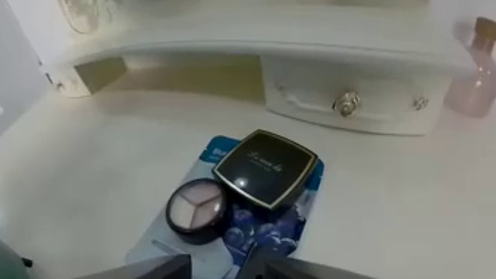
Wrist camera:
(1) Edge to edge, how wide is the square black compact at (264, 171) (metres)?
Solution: 0.069 m
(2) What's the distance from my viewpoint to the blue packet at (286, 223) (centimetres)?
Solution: 15.4 cm
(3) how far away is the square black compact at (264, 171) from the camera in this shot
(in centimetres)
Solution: 17.1 cm
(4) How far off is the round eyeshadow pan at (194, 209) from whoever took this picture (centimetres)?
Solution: 16.4 cm
